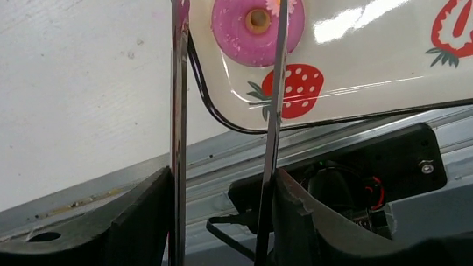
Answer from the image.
Q1. How big is the gap between the gripper tips and the pink doughnut at pixel 247,1, in millimetres?
A1. 138 mm

Q2. Where does the tray at pixel 410,31 sit, left or right, with respect to the gripper?
A2. right

Q3. If we only count the gripper's forward direction, how far is the tray at pixel 410,31 from the fingertips, in millimetres?
A3. 142 mm

